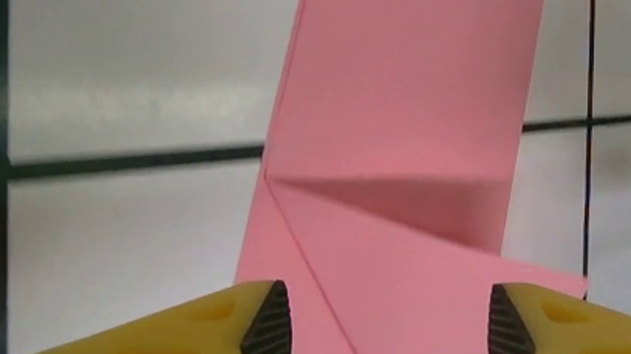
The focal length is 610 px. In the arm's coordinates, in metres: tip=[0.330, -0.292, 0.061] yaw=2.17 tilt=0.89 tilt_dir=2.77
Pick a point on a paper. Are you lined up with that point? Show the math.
Paper: at (415, 53)
Going straight down, the gripper lands at: (219, 247)
Offset right in the picture ≈ 0.059 m
Offset up in the picture ≈ 0.043 m
Picture right, in the arm's axes = (cos(yaw), sin(yaw)) = (cos(2.17), sin(2.17)) = (-0.564, 0.826)
Picture up, in the arm's axes = (-sin(yaw), cos(yaw)) = (-0.826, -0.564)
Move = offset right × picture right + offset up × picture up = 0.059 × (-0.564, 0.826) + 0.043 × (-0.826, -0.564) = (-0.069, 0.024) m
Target = tip + move = (0.330, -0.292) + (-0.069, 0.024) = (0.261, -0.268) m
Length of the move = √((-0.069)² + 0.024²) = 0.073 m
Lined up (within 0.02 m)? 0.073 ≥ 0.02, so no
